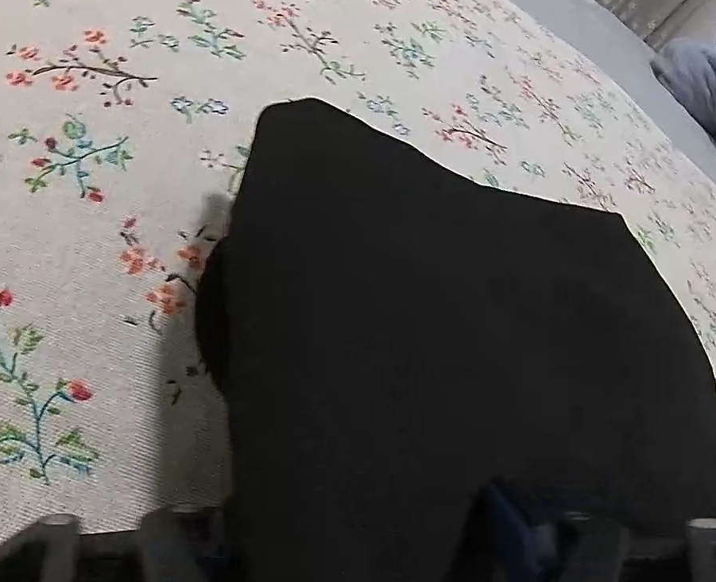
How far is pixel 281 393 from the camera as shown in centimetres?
13.1

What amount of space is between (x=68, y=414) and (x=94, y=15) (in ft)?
0.581

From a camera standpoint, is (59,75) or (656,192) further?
(656,192)

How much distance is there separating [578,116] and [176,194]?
0.386 m

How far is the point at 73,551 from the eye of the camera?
3.11 inches

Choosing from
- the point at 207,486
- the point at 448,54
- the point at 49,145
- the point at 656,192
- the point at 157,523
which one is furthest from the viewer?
the point at 656,192

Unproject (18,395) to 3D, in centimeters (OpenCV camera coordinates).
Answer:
(-8.0, 2.2, 12.1)

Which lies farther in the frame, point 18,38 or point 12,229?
point 18,38

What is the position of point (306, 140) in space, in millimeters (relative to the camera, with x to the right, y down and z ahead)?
(-17, -49, 187)

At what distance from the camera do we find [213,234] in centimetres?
18.3

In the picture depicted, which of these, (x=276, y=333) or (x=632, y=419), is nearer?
(x=276, y=333)

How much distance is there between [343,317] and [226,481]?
50 mm

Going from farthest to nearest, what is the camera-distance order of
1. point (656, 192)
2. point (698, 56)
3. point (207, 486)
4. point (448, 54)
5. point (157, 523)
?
point (698, 56), point (656, 192), point (448, 54), point (207, 486), point (157, 523)

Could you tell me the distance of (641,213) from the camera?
42.1 cm

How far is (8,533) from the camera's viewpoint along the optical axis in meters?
0.102

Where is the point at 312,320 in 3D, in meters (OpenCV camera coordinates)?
(-0.011, 0.007, 0.145)

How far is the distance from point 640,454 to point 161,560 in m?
0.157

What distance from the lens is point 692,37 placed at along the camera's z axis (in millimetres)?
2020

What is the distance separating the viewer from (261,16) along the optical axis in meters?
0.284

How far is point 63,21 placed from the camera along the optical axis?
204 mm

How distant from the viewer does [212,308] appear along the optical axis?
0.545ft

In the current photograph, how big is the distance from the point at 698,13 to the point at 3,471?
2737 mm

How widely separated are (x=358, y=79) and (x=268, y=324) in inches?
7.73
